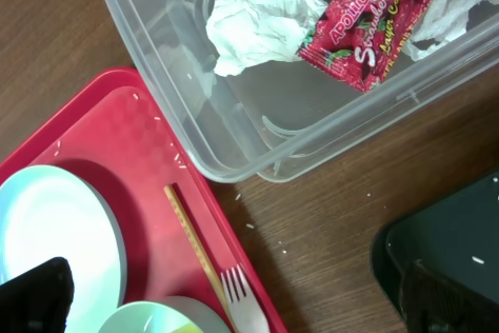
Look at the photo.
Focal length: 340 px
If you slide a card upward over the picture from the bottom, which of the chopstick at pixel (170, 192) or the fork at pixel (246, 313) disappears later? the chopstick
If you push the chopstick at pixel (170, 192) sideways from its right side, as seen from the camera, does it move toward the gripper or away from the gripper? away from the gripper
After rotating the frame by 180°, which direction from the fork at pixel (246, 313), left or right, would you look to find the chopstick at pixel (170, 192)? right
If the camera wanted to lean toward the plate at pixel (51, 220), which way would it lean, left or right? left
